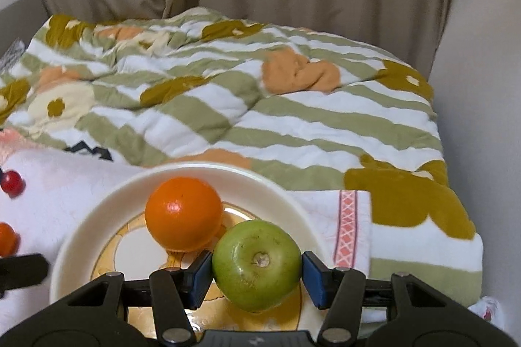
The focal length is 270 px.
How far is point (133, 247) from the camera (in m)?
0.20
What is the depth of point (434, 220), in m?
0.31
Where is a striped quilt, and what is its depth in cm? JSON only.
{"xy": [252, 88], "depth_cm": 62.9}
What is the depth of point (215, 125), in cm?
56.1
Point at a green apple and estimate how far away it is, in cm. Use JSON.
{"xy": [257, 264], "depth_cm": 12.3}
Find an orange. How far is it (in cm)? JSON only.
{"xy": [183, 218], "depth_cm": 17.6}
